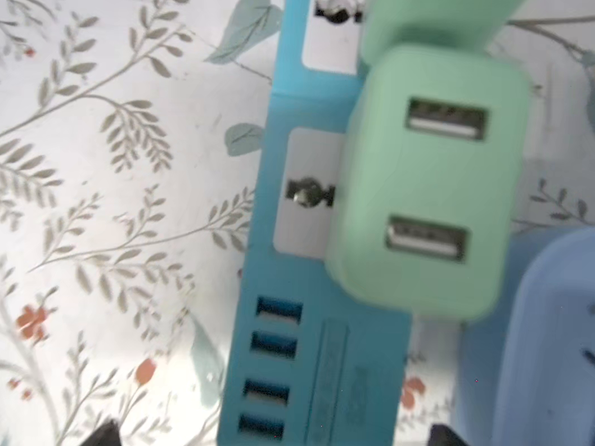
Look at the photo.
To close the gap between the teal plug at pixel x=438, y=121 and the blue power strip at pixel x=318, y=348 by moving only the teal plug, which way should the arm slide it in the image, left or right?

left

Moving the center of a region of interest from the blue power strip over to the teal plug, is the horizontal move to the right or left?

right

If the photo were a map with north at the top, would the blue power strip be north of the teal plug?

no

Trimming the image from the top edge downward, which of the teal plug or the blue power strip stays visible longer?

the blue power strip

